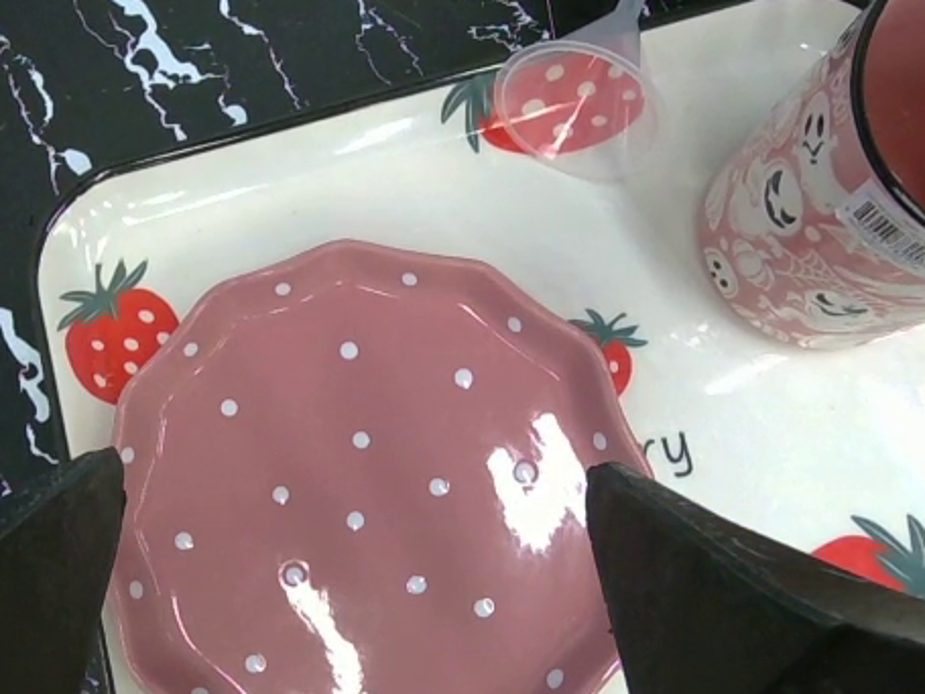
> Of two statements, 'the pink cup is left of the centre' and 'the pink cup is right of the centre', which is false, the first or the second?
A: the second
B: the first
B
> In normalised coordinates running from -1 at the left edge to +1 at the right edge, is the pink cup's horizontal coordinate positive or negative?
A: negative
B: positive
B
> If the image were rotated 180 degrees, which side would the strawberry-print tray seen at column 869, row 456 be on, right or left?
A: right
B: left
B
